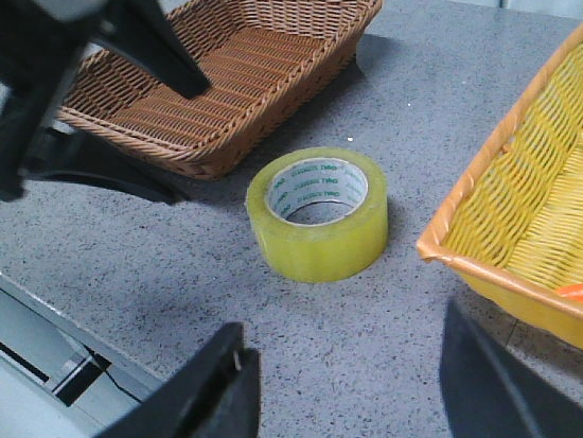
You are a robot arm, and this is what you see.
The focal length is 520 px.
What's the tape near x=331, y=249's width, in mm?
104mm
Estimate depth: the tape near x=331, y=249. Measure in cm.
38cm
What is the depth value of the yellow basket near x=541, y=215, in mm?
413mm
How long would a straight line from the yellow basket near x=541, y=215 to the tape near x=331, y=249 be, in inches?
7in
